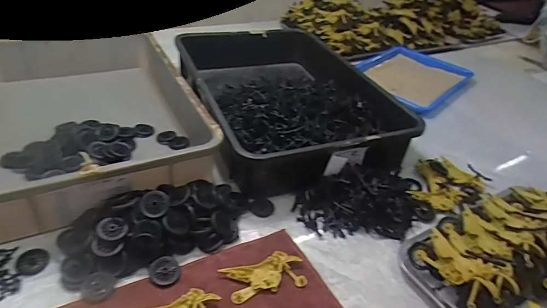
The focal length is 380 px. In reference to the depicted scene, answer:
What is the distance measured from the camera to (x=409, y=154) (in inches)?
29.41

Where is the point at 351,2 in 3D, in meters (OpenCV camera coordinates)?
(0.248, -0.482, 1.226)

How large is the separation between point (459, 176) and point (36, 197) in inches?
27.47

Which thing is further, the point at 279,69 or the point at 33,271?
the point at 279,69

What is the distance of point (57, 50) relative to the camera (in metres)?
0.867

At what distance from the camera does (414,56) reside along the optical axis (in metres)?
1.211

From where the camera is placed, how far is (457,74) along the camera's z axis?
3.586 feet

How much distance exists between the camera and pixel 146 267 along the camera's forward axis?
506mm

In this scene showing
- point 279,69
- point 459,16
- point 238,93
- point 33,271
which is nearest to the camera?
point 33,271

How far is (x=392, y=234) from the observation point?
0.597 meters

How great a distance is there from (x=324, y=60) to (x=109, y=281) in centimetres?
69.5

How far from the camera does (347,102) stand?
0.820 m

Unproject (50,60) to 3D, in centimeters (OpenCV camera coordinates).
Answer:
(-50.2, -21.1, 86.4)

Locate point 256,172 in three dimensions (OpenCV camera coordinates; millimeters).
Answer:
(-27, 30, 613)

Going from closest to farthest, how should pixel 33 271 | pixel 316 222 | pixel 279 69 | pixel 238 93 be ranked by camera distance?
pixel 33 271 → pixel 316 222 → pixel 238 93 → pixel 279 69

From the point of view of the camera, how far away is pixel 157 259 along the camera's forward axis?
50.7cm

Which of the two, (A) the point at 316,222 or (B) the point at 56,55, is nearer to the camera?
(A) the point at 316,222

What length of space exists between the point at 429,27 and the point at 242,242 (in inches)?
44.08

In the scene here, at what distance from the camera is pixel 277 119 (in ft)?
2.392

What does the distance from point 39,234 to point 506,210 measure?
0.691 metres

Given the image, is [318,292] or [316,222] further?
[316,222]

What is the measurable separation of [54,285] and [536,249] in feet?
2.097

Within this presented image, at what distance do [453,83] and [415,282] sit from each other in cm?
71.7
